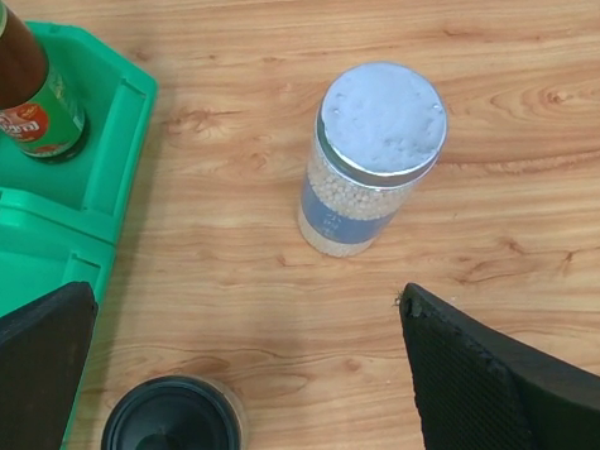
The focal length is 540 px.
<question>Could you estimate how far the surface at x=355, y=285 is from the camera? [cm] Reply in plain English.</question>
<answer>Estimated at 37.4 cm.</answer>
<question>Could you estimate how far the surface at x=58, y=230 is from the camera? [cm] Reply in plain English.</question>
<answer>Estimated at 30.9 cm.</answer>
<question>Could you estimate how far the surface at x=66, y=306 is from the camera? [cm] Reply in plain English.</question>
<answer>Estimated at 12.7 cm.</answer>
<question>Could you estimate how far the surface at x=396, y=41 is from the camera? [cm] Reply in plain English.</question>
<answer>Estimated at 43.1 cm.</answer>
<question>Could you estimate how far the surface at x=438, y=163 is from the camera? [cm] Reply in plain English.</question>
<answer>Estimated at 40.2 cm.</answer>
<question>Could you estimate how far the surface at x=291, y=271 is from the camera? [cm] Reply in plain English.</question>
<answer>Estimated at 37.3 cm.</answer>
<question>Depth reading at the surface at x=172, y=147? [cm] Reply in plain English.</question>
<answer>Somewhere near 39.4 cm.</answer>
